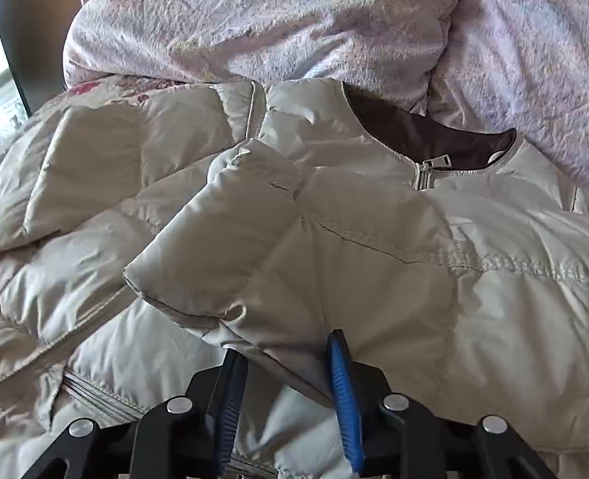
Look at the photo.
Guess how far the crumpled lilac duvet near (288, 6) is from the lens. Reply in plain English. Roughly 330 millimetres from the viewpoint.
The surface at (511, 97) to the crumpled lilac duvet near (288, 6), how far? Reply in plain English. Around 280 millimetres, point to point.
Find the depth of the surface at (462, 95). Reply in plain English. About 324 millimetres.
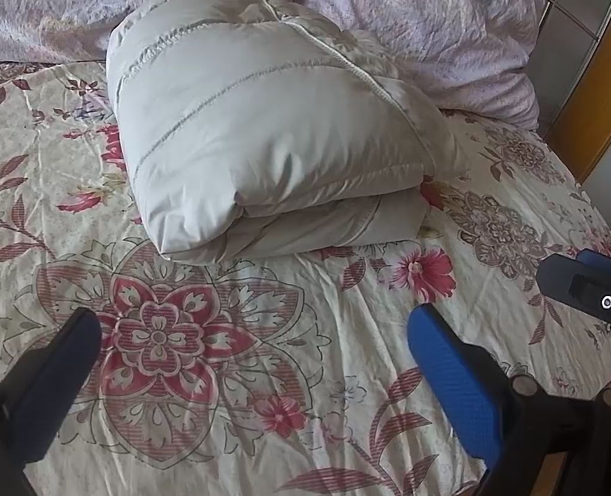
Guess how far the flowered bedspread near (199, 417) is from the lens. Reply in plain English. Roughly 193 millimetres from the viewpoint.
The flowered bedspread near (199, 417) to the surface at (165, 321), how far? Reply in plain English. Around 67 millimetres, point to point.
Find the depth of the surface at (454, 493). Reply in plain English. About 200 millimetres.
